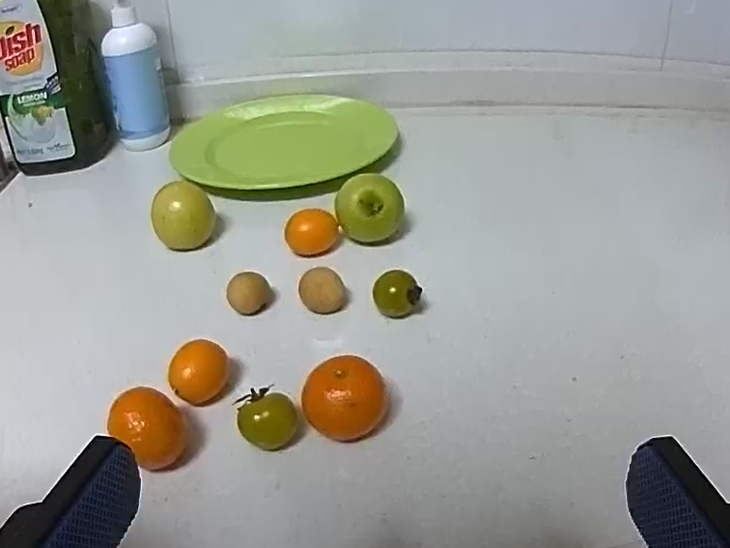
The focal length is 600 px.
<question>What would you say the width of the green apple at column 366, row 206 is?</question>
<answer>4.9 cm, roughly.</answer>
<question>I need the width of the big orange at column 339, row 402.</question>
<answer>Close to 4.1 cm.</answer>
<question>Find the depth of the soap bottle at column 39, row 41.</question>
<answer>Its depth is about 48.6 cm.</answer>
